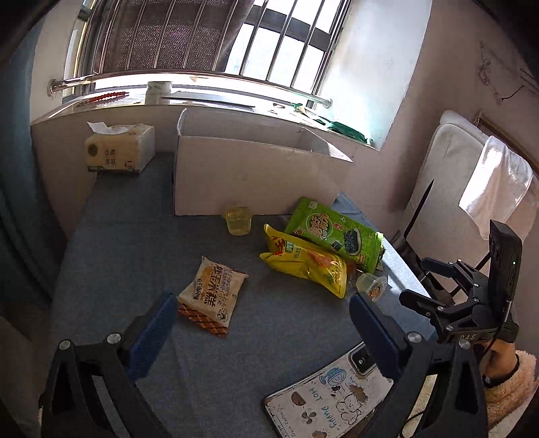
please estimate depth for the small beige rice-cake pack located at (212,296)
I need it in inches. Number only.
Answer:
7.4
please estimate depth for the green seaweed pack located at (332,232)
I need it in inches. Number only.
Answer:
11.7
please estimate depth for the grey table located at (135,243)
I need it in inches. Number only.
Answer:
8.8
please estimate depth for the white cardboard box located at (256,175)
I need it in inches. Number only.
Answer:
11.1
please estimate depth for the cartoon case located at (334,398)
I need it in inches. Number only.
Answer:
5.5
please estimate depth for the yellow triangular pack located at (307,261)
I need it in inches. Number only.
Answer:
9.6
